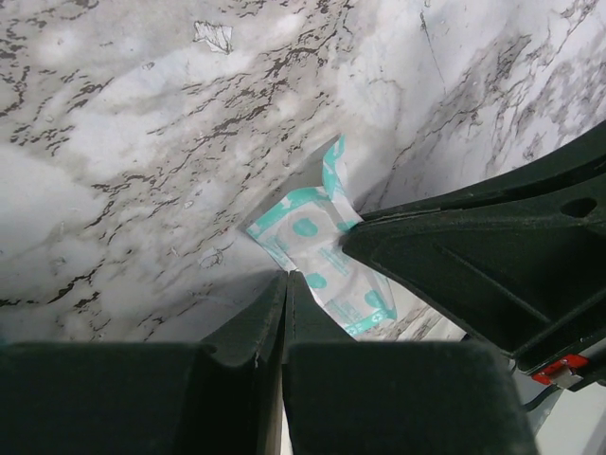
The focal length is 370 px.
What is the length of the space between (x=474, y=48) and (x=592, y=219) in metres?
0.121

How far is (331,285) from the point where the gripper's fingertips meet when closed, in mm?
27

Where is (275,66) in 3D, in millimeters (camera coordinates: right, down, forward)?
(-10, -54, 121)

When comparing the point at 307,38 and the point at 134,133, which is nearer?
the point at 134,133

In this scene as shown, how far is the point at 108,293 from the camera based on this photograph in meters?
0.109

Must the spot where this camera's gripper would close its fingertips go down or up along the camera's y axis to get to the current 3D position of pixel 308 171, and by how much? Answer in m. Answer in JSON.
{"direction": "up", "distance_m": 0.042}

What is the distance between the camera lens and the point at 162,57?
98mm

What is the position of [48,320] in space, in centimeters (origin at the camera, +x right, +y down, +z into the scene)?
(-7.1, 2.4, 10.1)

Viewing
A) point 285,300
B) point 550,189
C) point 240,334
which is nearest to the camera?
point 240,334

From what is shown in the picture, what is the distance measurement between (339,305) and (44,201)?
0.123 m

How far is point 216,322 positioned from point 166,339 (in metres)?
0.019

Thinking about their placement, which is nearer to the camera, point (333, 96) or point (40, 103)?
point (40, 103)

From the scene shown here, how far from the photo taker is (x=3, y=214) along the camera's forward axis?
0.287 feet

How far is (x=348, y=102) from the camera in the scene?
0.146 meters

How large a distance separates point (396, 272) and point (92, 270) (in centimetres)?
10.9

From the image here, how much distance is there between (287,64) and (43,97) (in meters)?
0.071

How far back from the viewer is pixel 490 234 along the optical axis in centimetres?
13.1

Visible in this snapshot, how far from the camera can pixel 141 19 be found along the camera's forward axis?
93mm

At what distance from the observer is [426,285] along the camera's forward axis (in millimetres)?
151

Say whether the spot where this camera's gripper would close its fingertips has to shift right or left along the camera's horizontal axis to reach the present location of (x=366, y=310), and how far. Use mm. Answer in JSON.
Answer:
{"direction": "right", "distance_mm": 36}

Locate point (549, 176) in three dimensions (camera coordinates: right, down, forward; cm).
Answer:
(8.7, -2.0, 13.1)

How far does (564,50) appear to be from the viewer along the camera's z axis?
26.1 cm

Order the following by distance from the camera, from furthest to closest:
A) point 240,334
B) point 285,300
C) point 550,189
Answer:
1. point 550,189
2. point 285,300
3. point 240,334

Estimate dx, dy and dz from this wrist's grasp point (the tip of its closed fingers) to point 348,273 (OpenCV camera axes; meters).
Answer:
(0.026, 0.000, 0.023)

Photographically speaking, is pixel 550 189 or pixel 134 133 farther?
pixel 550 189

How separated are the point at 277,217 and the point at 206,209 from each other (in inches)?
1.15

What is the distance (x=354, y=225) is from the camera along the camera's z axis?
0.158 metres
